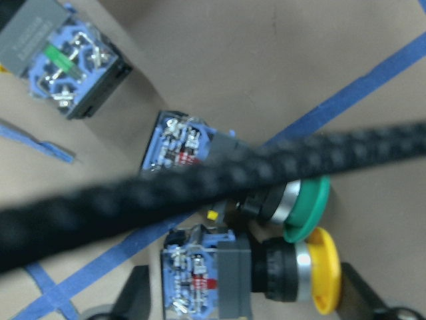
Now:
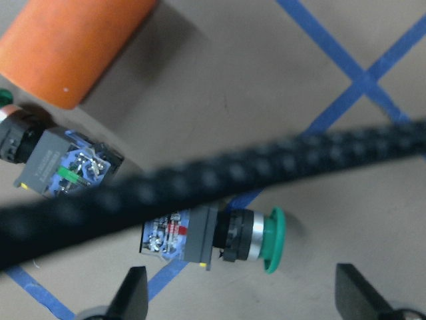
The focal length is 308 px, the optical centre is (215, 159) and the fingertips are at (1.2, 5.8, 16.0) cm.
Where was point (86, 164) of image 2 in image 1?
[85, 49]
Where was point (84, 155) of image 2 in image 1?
[85, 36]
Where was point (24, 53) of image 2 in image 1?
out of view
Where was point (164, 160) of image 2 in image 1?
[185, 80]
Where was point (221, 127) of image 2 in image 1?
[263, 53]
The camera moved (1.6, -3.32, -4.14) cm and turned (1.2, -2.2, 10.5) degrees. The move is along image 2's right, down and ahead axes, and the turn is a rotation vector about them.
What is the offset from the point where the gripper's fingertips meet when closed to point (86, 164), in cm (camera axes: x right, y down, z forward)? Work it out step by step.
In image 1: (85, 49)
Lens distortion: small
With the camera's turn undone = (85, 49) rotated by (-1.2, 2.2, -10.5) degrees = (83, 82)
Parallax in y = 82 − 164 = -82 px
Pixels from centre = 82 − 159 = -77 px
Depth = (focal length × move down − pixels from centre × move ahead) / parallax = (308 × (-3.32) − (-77) × (-4.14)) / (-82) = (-1022.56 − 318.78) / (-82) = -1341.34 / (-82) = 16.4 cm
Right of the camera = (x − centre x) × depth / focal length = (86 − 215) × 16.4 / 308 = -6.9 cm
Down from the camera = (y − centre y) × depth / focal length = (164 − 159) × 16.4 / 308 = 0.3 cm
Offset = (right, down, depth) − fingertips = (-6.9, 0.3, 16.4) − (1.2, 5.8, 16.0) = (-8.1, -5.5, 0.4) cm
Between the fingers? no
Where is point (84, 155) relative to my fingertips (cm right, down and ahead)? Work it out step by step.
In image 1: (85, 36)
Lens distortion: small
With the camera's turn undone = (85, 36) rotated by (-1.2, 2.2, -10.5) degrees = (80, 69)
Parallax in y = 69 − 155 = -86 px
Pixels from centre = 69 − 159 = -90 px
Depth = (focal length × move down − pixels from centre × move ahead) / parallax = (308 × (-3.32) − (-90) × (-4.14)) / (-86) = (-1022.56 − 372.6) / (-86) = -1395.16 / (-86) = 16.2 cm
Right of the camera = (x − centre x) × depth / focal length = (84 − 215) × 16.2 / 308 = -6.9 cm
Down from the camera = (y − centre y) × depth / focal length = (155 − 159) × 16.2 / 308 = -0.2 cm
Offset = (right, down, depth) − fingertips = (-6.9, -0.2, 16.2) − (1.2, 5.8, 16.0) = (-8.1, -6.0, 0.2) cm
Between the fingers? no
